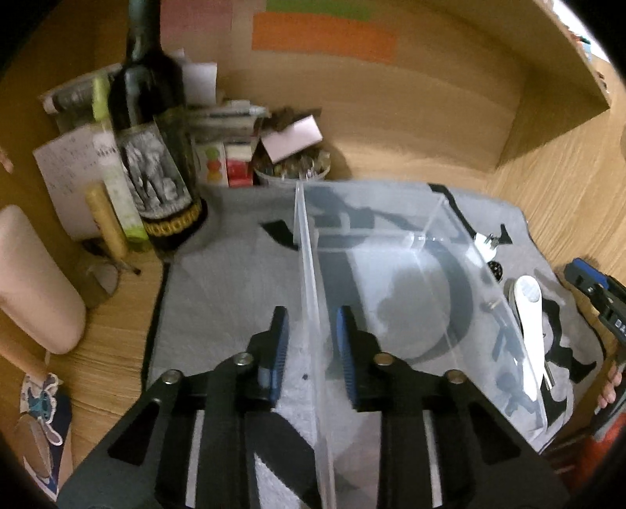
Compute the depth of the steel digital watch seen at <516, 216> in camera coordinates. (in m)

The camera can't see the steel digital watch from here.

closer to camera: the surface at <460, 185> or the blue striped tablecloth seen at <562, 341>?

No blue striped tablecloth in view, so I can't say.

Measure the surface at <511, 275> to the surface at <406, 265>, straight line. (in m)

Roughly 0.194 meters.

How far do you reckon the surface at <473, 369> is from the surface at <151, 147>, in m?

Roughly 0.331 meters.

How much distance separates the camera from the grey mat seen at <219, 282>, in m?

Roughly 0.217 meters.

